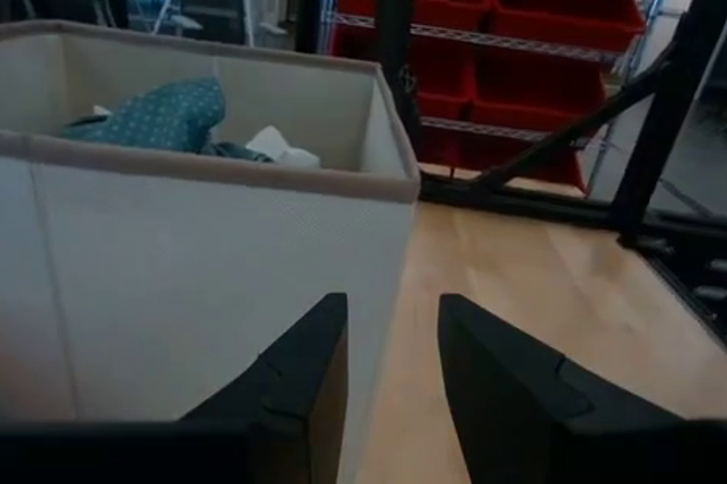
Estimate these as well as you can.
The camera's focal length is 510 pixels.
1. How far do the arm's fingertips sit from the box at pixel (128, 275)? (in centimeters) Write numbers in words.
Thirteen centimetres
